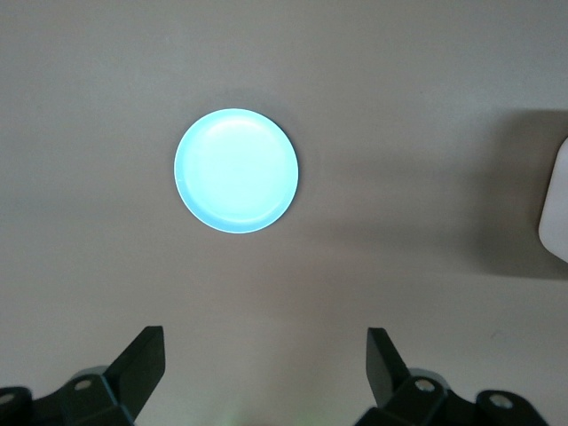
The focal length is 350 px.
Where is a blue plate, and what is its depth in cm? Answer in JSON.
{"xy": [237, 171], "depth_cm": 52.0}
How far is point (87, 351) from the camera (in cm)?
62.5
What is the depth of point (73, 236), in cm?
56.6
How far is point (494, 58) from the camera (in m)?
0.47
